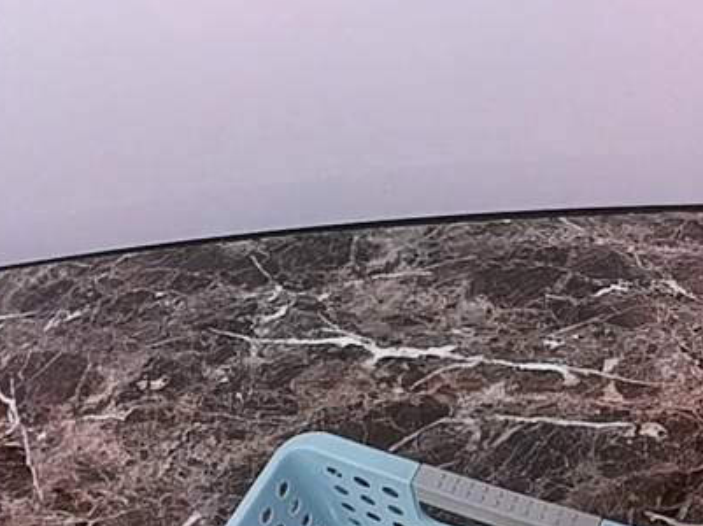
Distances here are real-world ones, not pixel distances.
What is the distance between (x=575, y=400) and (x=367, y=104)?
0.290m

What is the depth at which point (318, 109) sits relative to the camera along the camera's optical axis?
500 millimetres

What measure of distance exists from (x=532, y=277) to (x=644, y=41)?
210 mm

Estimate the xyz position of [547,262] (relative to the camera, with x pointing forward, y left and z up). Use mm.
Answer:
(444, -150, 2)

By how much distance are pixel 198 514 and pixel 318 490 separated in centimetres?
10.8

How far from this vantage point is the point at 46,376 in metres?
0.475

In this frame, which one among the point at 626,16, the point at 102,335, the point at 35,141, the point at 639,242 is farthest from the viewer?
the point at 35,141

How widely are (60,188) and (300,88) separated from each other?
0.297 m

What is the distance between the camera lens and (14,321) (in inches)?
21.84

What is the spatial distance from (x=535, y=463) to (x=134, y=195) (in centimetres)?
46.4

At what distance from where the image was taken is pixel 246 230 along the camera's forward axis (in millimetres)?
592

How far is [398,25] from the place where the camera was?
0.443m

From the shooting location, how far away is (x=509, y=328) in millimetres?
401

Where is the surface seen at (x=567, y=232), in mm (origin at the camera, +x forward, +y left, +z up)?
(466, -174, 27)

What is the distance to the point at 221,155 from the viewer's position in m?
0.543

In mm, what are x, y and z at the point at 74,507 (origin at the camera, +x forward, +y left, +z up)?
(361, 195, -162)

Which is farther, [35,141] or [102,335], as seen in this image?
[35,141]

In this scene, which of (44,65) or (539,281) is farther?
(44,65)

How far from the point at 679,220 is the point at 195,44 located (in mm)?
431

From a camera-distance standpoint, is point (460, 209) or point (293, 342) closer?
point (293, 342)

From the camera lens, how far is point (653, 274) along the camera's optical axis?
1.341 feet

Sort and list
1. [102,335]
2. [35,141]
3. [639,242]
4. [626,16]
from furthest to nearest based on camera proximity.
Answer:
1. [35,141]
2. [102,335]
3. [639,242]
4. [626,16]

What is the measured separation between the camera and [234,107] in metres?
0.512
